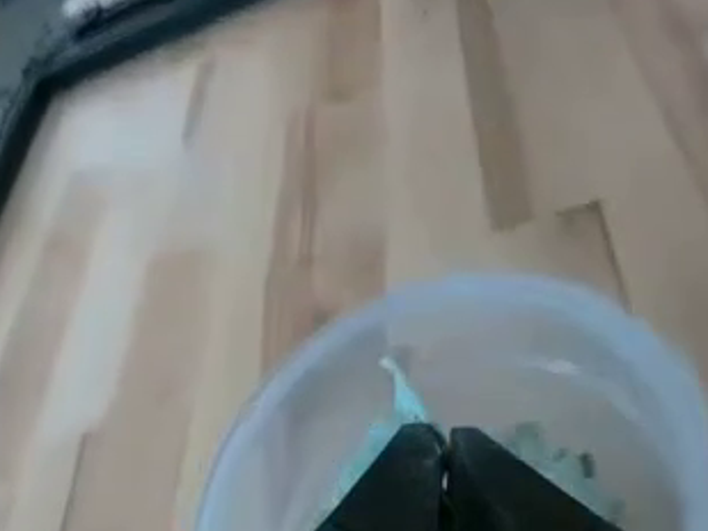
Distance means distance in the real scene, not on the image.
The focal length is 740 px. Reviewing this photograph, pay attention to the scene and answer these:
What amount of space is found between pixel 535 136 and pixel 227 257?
0.496ft

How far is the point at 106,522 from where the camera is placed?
0.283 metres

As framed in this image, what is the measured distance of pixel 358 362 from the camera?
170mm

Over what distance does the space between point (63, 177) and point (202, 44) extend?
0.131 m

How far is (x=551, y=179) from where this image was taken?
29.8 centimetres

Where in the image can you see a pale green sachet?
[392, 426]

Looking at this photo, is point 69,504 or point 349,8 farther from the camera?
point 349,8

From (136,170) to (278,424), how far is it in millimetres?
315

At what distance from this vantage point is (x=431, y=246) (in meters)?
0.302

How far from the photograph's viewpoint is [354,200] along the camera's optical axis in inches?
13.54

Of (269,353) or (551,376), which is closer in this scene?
(551,376)

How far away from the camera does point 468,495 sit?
8.5 centimetres

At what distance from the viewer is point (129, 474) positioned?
0.294 m

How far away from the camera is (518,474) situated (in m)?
0.085

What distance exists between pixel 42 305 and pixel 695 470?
1.178ft

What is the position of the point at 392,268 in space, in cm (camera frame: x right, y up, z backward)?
(1.6, -0.2, -30.4)

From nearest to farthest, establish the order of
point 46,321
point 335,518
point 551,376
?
point 335,518 → point 551,376 → point 46,321

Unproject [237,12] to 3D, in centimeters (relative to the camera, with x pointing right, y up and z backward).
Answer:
(-8.0, 17.3, -53.0)
